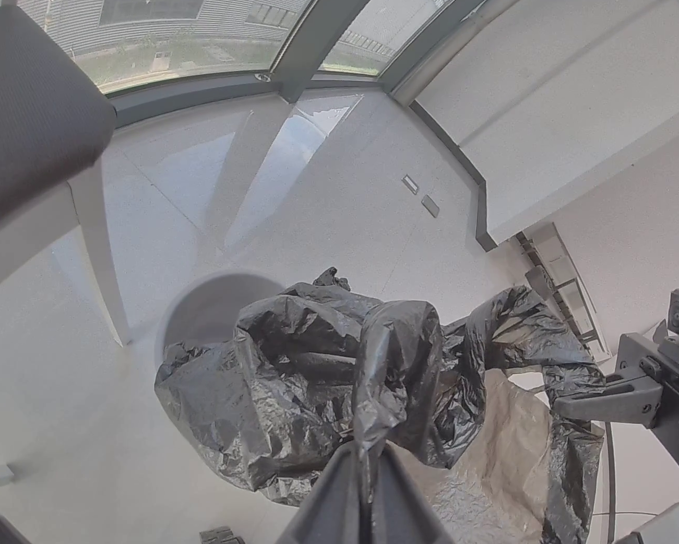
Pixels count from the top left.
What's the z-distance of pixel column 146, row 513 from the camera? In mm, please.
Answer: 282 mm
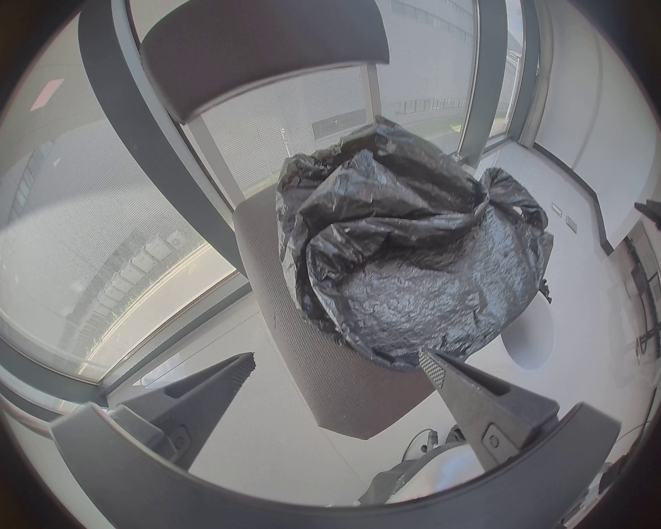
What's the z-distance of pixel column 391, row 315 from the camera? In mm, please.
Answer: 141 mm
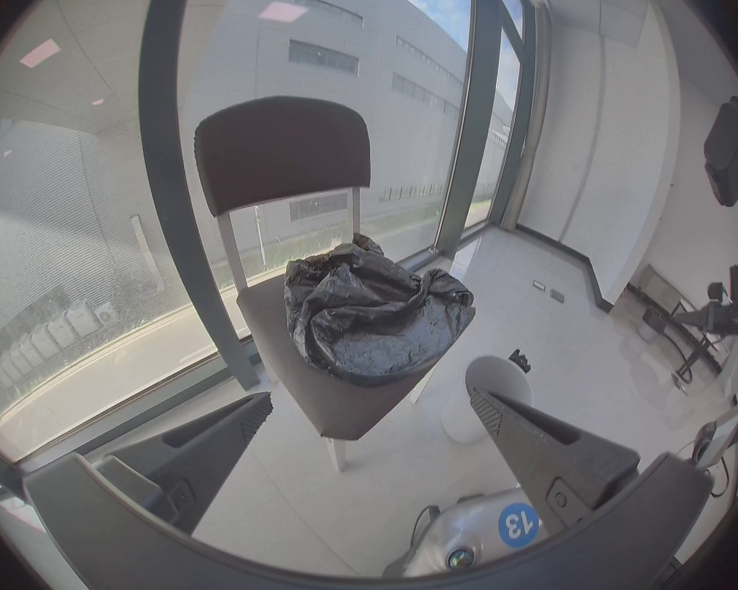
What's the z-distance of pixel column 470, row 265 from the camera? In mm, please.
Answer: 1591 mm
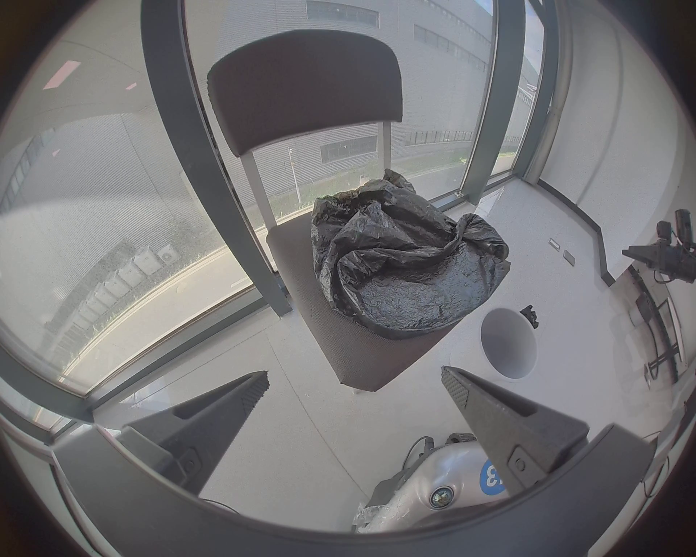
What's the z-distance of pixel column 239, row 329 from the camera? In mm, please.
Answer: 740 mm
